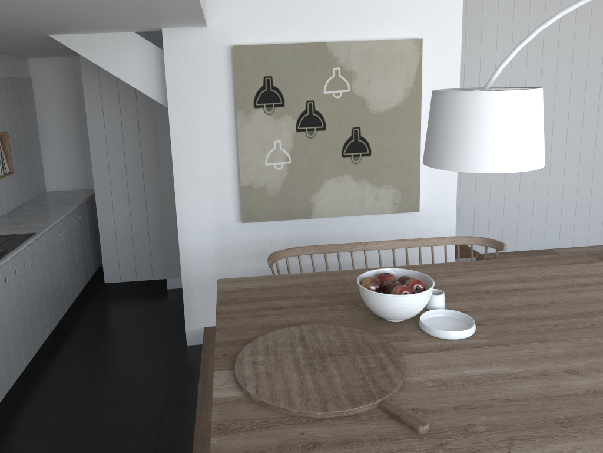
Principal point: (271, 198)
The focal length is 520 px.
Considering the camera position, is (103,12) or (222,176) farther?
(222,176)

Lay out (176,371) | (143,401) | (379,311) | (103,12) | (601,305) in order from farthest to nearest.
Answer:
(176,371) > (143,401) > (103,12) > (601,305) > (379,311)

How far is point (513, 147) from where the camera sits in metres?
1.85

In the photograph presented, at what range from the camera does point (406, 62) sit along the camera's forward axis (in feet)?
11.8

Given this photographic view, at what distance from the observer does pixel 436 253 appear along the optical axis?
3.95 metres

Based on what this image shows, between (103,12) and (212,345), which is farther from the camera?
(212,345)

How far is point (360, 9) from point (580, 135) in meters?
2.99

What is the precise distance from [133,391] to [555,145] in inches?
175

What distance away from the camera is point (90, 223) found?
17.3 ft

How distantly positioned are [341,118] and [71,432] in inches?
101

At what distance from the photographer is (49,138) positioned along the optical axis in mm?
5543

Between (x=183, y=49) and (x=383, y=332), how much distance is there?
2.34 metres

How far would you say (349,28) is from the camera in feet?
11.7

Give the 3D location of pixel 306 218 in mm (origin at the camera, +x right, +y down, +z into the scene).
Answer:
(253, 144, 3749)

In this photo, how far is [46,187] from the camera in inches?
222

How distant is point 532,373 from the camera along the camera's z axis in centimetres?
173

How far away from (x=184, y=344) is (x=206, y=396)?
3.19 feet

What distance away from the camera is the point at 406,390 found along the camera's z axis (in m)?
1.67

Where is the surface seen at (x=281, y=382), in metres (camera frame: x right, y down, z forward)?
(0.03, 0.60, 1.71)

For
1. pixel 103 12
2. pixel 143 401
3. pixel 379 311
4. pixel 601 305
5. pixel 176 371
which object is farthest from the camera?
pixel 176 371

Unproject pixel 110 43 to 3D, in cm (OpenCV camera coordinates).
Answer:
(-112, -107, 361)

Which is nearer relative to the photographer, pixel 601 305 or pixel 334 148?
pixel 601 305

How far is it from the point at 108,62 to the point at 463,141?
8.65 ft
